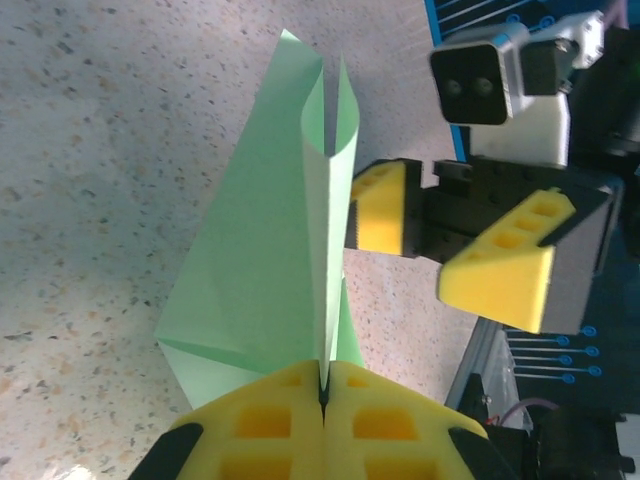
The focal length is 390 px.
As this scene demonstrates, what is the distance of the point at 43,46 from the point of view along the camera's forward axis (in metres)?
0.131

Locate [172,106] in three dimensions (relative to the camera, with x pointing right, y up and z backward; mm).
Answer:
(-65, 59, -171)

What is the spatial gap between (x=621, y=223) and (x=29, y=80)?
0.312 meters

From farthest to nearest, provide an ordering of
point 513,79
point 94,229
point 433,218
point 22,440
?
point 433,218, point 513,79, point 94,229, point 22,440

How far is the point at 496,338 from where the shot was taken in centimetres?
62.4

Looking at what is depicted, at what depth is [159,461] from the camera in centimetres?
5.3

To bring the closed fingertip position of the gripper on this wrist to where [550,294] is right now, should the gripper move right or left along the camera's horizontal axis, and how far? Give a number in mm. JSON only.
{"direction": "right", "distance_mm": 84}

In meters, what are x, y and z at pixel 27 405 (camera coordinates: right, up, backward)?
(-0.088, -0.050, -0.116)

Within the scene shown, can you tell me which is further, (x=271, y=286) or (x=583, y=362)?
(x=583, y=362)

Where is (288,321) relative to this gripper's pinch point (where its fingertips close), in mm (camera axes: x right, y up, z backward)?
(-12, 5, -45)

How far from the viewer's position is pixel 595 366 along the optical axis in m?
0.627

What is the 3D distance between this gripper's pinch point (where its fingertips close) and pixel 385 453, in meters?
0.038

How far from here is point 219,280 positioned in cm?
15.2

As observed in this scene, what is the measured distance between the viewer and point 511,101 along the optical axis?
17.7 centimetres

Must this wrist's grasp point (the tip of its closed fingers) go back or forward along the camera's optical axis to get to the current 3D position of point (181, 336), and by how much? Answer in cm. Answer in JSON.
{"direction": "forward", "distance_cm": 5.7}

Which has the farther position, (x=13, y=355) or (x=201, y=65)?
(x=201, y=65)

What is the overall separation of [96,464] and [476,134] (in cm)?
22.3

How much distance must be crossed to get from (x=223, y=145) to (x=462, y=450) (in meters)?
0.172

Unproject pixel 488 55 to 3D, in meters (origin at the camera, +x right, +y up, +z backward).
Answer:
(0.075, 0.082, -0.172)

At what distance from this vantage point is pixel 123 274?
0.145 m

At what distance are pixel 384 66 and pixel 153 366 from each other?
0.335 metres

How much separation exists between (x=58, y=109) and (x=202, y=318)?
8.9 cm

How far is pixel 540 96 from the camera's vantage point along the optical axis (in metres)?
0.174

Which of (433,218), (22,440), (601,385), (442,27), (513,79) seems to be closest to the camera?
(22,440)

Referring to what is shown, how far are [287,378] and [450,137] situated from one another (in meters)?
0.521

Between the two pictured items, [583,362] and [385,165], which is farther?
[583,362]

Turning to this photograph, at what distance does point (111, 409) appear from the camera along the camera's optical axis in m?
0.136
